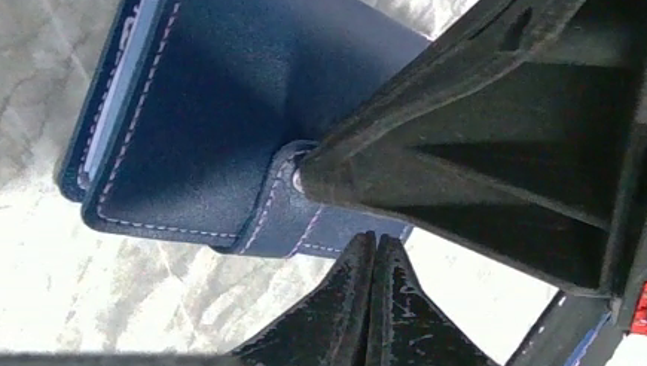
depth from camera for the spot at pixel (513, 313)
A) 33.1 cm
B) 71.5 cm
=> A) 33.1 cm
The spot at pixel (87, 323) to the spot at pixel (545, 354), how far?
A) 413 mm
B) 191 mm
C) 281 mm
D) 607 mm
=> C) 281 mm
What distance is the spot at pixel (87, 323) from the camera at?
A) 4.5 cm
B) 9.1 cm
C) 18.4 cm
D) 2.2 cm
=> C) 18.4 cm
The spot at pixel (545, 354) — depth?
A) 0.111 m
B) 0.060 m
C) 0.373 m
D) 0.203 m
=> C) 0.373 m
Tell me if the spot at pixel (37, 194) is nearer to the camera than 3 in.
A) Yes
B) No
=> B) No
